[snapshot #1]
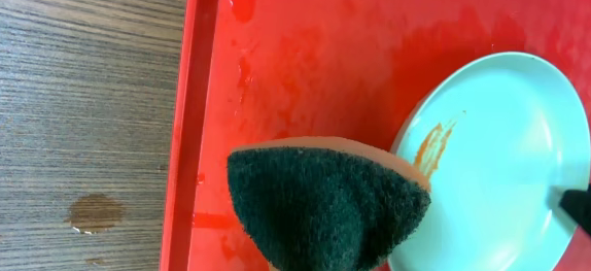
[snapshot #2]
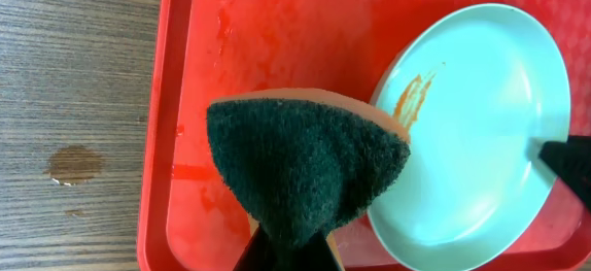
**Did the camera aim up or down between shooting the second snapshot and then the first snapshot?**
up

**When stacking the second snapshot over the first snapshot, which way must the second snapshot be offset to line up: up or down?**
down

